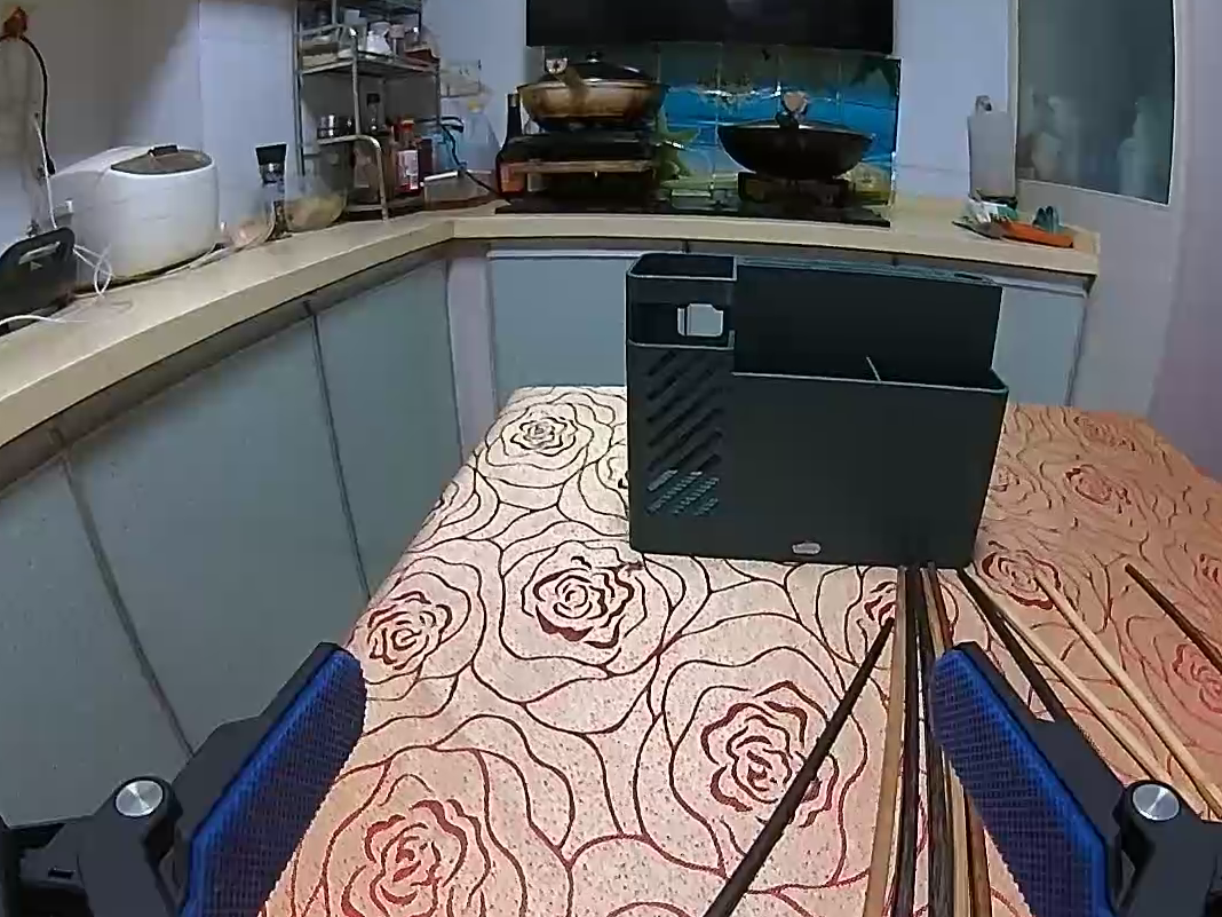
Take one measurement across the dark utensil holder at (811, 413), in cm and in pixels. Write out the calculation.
Actual size ≈ 16.8 cm
Opposite edges: (805, 560), (821, 266)
Apparent size = √((821 - 805)² + (560 - 266)²) = 294 px
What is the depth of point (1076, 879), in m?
0.058
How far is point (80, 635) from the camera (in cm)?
47.1
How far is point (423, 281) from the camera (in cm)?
116.4
